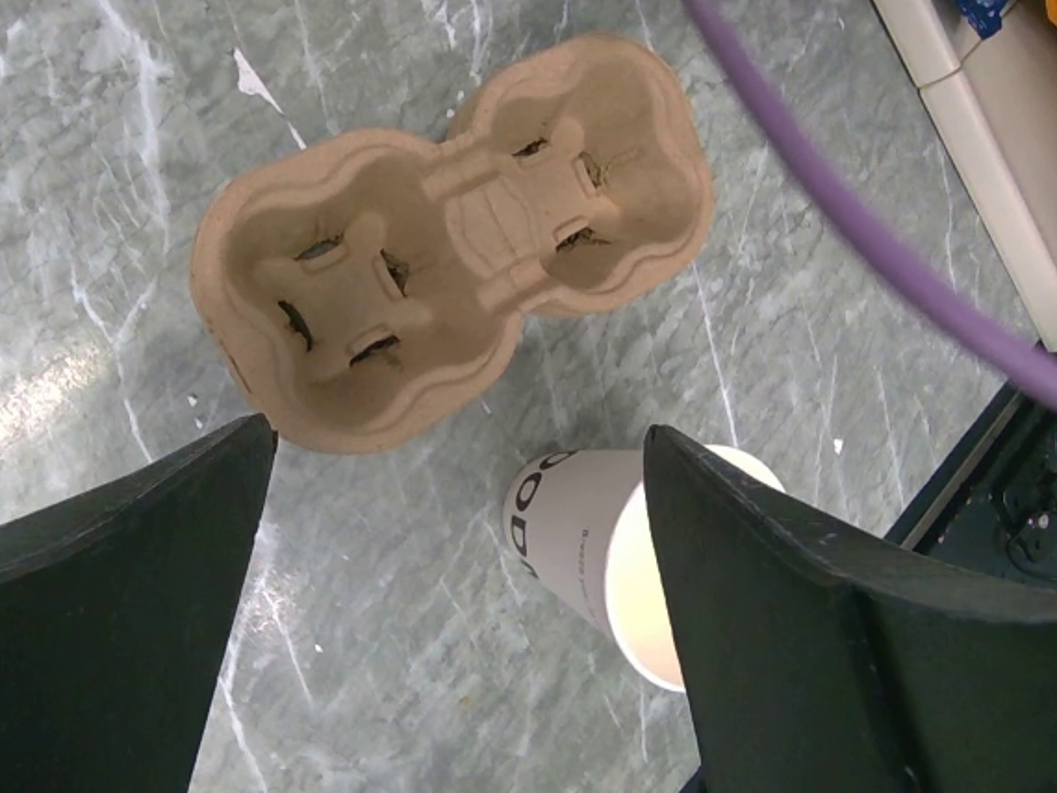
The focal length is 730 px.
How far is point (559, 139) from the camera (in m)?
0.334
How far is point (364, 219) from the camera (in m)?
0.293
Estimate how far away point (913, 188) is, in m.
0.477
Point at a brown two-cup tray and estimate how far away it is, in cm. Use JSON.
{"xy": [371, 265], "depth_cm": 29.6}
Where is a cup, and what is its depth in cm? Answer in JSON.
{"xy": [573, 510], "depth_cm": 27.8}
